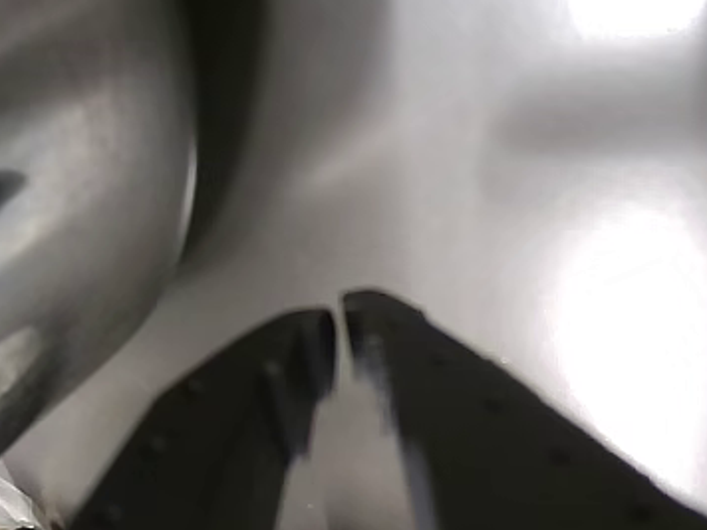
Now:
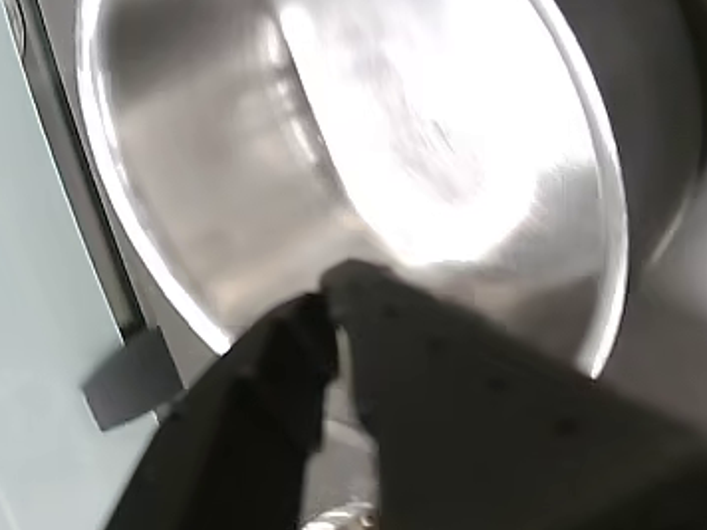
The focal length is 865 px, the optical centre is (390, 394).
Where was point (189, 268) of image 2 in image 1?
out of view
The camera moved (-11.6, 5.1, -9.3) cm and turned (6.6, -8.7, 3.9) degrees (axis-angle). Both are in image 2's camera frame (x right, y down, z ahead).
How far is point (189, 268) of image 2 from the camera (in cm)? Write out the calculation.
Match in image 1: out of view, so can't triangulate
Depth ≈ 33.0 cm
